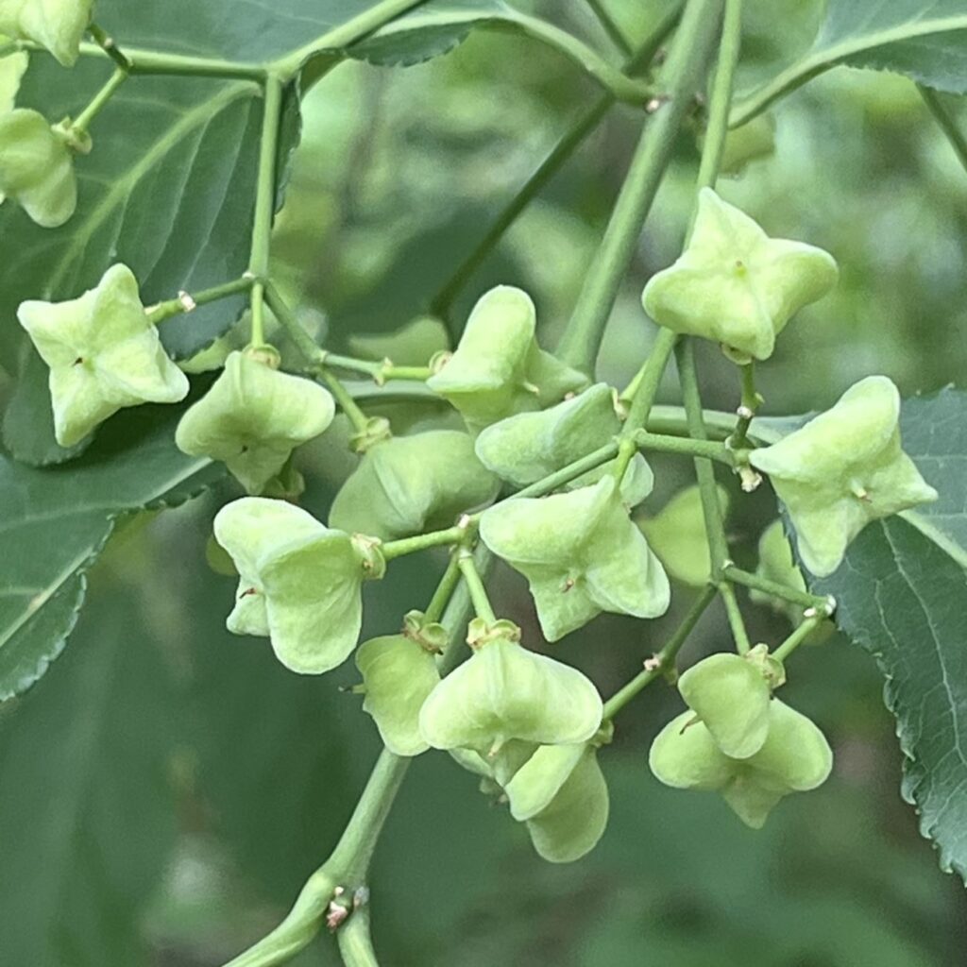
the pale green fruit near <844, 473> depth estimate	5 inches
